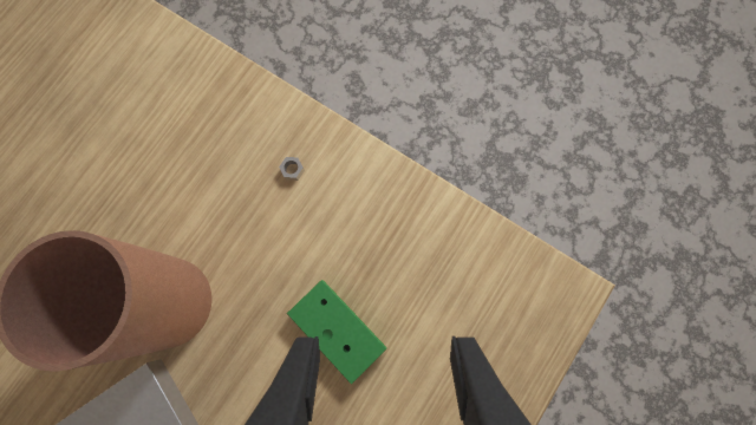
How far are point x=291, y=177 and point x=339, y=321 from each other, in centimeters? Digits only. 11.4
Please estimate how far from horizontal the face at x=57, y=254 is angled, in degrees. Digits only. 90
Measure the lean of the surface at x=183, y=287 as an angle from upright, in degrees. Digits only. 1
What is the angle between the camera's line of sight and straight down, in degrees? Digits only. 12
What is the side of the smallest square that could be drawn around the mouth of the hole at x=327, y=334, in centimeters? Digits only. 0.7
